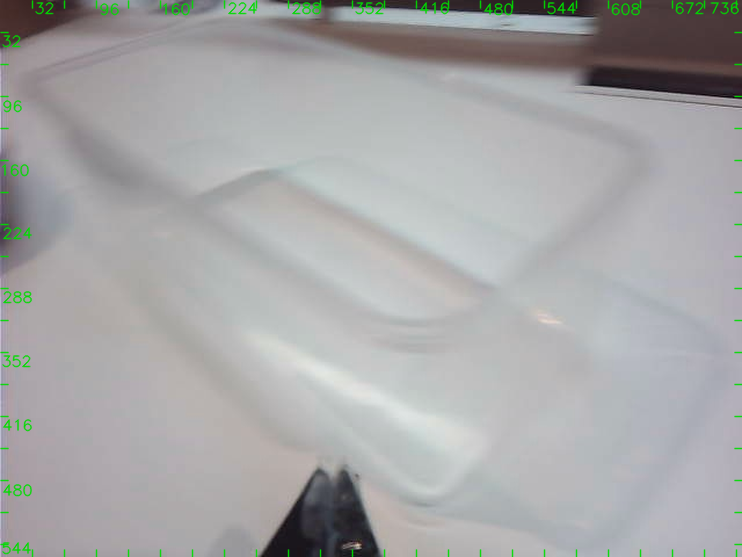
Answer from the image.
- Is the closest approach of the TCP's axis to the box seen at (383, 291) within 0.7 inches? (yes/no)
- no
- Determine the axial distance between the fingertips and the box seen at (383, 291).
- 7.0 inches
